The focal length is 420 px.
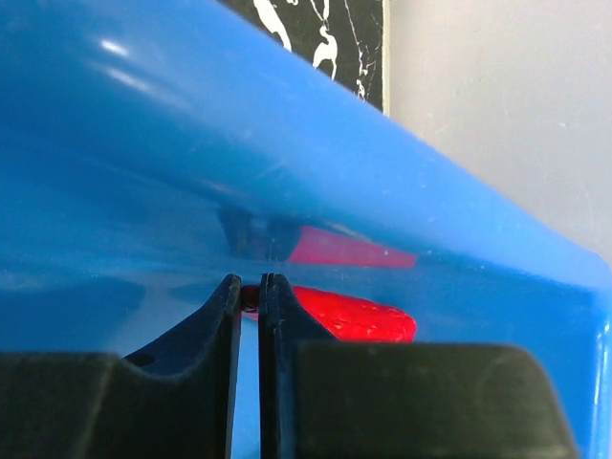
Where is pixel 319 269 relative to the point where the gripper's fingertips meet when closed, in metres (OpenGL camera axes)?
(0.026, -0.001, -0.061)

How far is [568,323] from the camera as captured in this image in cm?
21.1

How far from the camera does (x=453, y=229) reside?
0.243ft

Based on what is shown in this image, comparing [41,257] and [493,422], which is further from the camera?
[41,257]

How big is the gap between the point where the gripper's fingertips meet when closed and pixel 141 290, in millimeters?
45

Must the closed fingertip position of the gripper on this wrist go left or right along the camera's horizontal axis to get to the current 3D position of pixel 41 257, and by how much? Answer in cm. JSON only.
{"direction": "left", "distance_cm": 6.6}

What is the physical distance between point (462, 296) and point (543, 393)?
0.205 metres

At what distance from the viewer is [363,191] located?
0.057 meters

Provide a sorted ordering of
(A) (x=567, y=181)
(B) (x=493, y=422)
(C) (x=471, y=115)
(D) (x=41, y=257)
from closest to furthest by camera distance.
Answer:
(B) (x=493, y=422)
(D) (x=41, y=257)
(A) (x=567, y=181)
(C) (x=471, y=115)

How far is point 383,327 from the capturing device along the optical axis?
236mm

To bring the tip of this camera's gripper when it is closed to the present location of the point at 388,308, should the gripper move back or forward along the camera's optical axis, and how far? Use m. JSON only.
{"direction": "forward", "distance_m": 0.095}

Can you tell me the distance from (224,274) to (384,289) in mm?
97

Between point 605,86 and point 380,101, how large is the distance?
0.126m

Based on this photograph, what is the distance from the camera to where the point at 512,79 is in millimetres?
278

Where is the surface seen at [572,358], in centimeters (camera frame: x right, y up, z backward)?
(13.2, -6.4, -21.4)

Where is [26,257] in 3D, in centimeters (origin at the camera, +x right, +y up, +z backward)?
(-8.8, -0.9, -12.3)

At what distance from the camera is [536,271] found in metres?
0.122

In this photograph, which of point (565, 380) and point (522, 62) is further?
point (522, 62)

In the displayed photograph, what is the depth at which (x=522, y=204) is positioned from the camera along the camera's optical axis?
279 mm

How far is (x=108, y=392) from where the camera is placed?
0.032 metres

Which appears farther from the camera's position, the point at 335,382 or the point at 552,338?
the point at 552,338

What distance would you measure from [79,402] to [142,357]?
46 millimetres

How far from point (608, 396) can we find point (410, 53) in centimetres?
25.1

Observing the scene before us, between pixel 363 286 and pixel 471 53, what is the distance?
185 millimetres

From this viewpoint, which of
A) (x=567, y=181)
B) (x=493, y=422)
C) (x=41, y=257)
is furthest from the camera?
(x=567, y=181)

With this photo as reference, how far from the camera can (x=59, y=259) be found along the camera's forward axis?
5.16 inches

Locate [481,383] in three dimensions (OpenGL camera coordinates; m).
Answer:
(0.014, -0.012, -0.033)
